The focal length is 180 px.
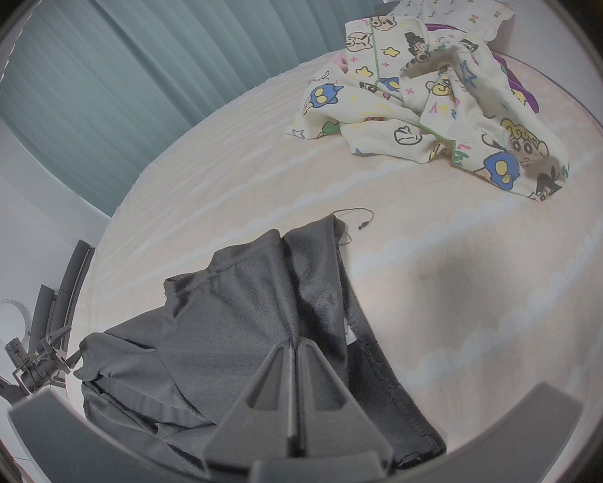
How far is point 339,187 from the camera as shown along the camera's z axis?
162 mm

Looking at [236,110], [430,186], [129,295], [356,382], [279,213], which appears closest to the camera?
[356,382]

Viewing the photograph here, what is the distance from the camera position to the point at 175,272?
0.196 metres

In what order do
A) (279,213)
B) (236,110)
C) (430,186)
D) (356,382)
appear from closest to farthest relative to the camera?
(356,382) → (430,186) → (279,213) → (236,110)

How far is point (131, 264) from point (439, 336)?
476 mm

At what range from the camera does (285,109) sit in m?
0.340

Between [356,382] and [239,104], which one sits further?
[239,104]

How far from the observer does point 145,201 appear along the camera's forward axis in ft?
1.503

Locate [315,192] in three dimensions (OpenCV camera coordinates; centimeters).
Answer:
(1.4, -4.7, 17.0)

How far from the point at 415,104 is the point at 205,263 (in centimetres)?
27.3

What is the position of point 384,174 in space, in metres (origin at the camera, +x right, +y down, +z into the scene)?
(0.076, -0.062, 0.152)

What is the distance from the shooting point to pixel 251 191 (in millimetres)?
214

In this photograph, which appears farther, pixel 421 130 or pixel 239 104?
pixel 239 104

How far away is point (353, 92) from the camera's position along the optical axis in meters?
0.151

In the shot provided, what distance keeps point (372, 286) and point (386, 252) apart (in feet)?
0.084

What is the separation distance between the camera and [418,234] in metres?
0.115

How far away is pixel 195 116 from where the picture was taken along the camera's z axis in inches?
42.59

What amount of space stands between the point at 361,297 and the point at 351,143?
0.498 ft

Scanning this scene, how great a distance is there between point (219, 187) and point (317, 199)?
0.572 feet

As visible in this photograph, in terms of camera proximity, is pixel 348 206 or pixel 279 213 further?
pixel 279 213

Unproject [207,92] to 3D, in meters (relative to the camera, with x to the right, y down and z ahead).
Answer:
(-0.657, -1.083, 0.965)

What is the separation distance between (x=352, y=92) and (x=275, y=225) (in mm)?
161

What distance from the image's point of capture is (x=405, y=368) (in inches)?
3.16
